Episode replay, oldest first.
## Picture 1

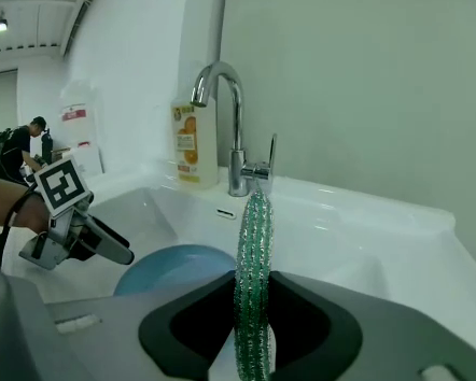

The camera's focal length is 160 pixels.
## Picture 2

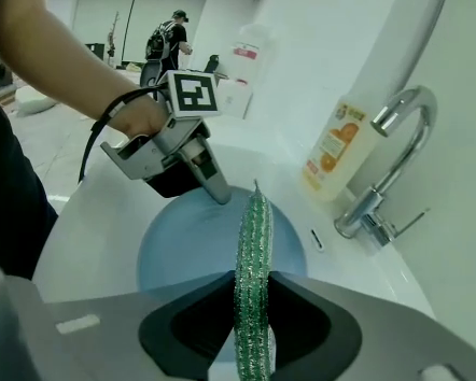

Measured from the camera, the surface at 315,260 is 25.9cm away.
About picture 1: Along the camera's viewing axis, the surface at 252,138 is 53.4cm out.
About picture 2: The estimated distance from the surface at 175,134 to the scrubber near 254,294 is 17.2cm.
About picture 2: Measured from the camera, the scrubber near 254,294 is 8.9cm away.
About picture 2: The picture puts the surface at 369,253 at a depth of 23.4cm.
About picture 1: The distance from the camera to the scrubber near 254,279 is 9.2cm.
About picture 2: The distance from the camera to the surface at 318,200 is 31.9cm.
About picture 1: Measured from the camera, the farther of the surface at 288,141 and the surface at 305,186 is the surface at 288,141.
